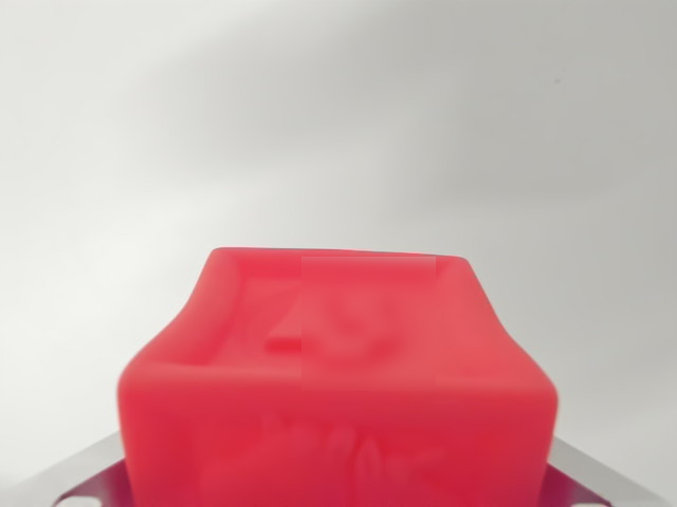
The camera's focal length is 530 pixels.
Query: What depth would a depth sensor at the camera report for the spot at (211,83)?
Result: Looks like 197mm.
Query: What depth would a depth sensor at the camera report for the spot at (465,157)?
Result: Looks like 204mm.
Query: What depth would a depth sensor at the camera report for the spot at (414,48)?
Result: Looks like 193mm.
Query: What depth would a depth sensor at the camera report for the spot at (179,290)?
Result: Looks like 219mm.
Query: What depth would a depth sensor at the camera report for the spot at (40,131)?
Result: Looks like 201mm.
